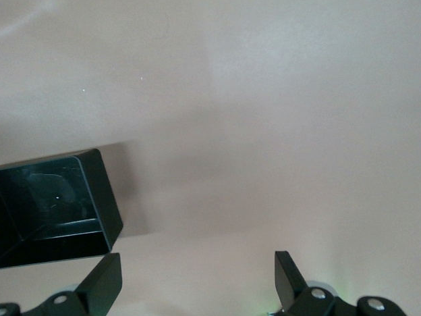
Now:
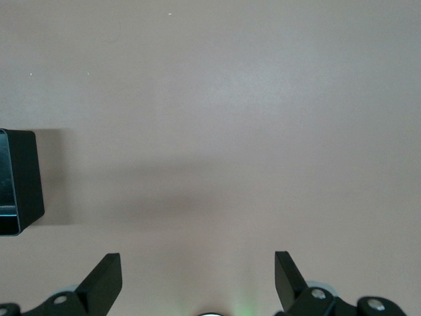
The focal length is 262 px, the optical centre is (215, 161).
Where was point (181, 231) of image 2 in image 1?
[261, 226]
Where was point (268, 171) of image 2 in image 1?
[351, 153]
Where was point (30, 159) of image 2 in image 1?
[102, 177]
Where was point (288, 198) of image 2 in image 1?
[376, 179]
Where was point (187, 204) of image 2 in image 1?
[265, 199]
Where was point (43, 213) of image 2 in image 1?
[122, 226]
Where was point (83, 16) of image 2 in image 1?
[126, 15]
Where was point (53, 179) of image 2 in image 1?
[125, 193]
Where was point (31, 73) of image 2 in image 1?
[84, 89]
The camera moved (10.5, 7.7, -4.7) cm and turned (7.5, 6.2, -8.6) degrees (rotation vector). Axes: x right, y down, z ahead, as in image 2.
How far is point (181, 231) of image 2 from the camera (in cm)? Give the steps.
In image 1: (261, 226)
Lens distortion: small
Without the rotation = (261, 226) rotated by (-7.5, -6.2, 8.6) degrees = (221, 267)
Disparity in x = 221 − 181 = 40 px
Pixels from centre = 221 − 215 = 6 px
Depth = (focal length × move right − pixels from centre × move ahead) / disparity = (262 × 10.5 − 6 × (-4.7)) / 40 = (2751 − (-28.2)) / 40 = 2779.2 / 40 = 69.5 cm
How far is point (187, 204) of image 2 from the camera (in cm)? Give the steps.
In image 1: (265, 199)
Lens distortion: small
Without the rotation = (265, 199) rotated by (-7.5, -6.2, 8.6) degrees = (228, 239)
Disparity in x = 228 − 187 = 41 px
Pixels from centre = 228 − 215 = 13 px
Depth = (focal length × move right − pixels from centre × move ahead) / disparity = (262 × 10.5 − 13 × (-4.7)) / 41 = (2751 − (-61.1)) / 41 = 2812.1 / 41 = 68.6 cm
